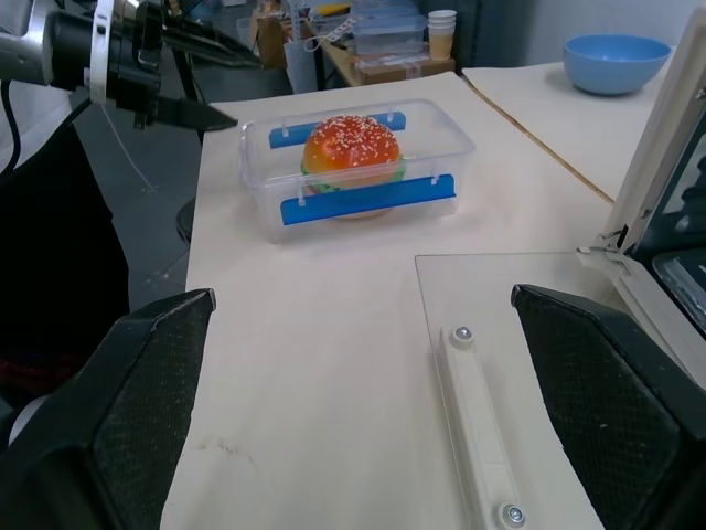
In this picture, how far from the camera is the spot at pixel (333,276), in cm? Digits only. 34.5
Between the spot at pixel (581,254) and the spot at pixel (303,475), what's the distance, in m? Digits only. 0.231
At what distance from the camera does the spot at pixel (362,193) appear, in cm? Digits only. 35.2
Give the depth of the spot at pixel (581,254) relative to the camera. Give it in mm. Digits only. 300
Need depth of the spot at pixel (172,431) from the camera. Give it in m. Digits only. 0.076
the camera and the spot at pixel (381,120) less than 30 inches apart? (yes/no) yes
